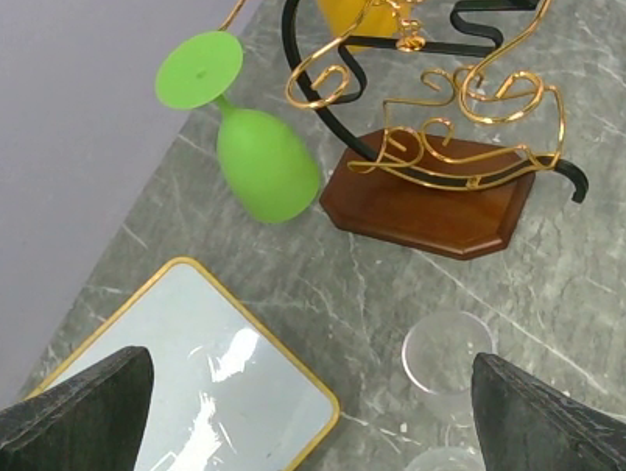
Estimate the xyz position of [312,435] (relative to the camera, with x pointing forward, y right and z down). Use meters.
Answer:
(0.534, -0.001, 0.179)

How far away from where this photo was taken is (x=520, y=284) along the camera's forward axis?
0.574 m

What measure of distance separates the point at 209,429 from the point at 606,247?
401 mm

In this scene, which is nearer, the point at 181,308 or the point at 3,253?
the point at 181,308

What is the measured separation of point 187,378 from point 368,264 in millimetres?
223

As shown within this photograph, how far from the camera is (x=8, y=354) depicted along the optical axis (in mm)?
691

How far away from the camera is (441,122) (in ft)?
2.302

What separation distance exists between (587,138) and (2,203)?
619mm

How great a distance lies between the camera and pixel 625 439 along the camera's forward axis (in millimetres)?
89

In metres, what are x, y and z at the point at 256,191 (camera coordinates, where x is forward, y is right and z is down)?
(0.540, -0.050, -0.038)

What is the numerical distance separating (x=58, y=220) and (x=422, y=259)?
16.63 inches

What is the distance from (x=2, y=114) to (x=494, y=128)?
52.1 cm

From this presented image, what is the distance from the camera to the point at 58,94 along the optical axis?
68.8 centimetres

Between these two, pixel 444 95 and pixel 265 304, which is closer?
pixel 265 304

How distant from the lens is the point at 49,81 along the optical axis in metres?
0.676

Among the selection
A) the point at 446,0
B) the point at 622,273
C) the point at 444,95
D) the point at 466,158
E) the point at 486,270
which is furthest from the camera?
the point at 446,0

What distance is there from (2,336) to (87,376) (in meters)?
0.645

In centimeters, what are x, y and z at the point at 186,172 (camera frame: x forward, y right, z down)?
(81.0, -16.6, -8.1)

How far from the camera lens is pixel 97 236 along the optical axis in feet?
2.528

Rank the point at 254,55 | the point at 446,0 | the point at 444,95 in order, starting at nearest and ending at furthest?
the point at 444,95
the point at 446,0
the point at 254,55

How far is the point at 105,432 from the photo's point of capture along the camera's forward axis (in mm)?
117

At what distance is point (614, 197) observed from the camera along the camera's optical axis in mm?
591

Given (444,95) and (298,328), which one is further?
(444,95)
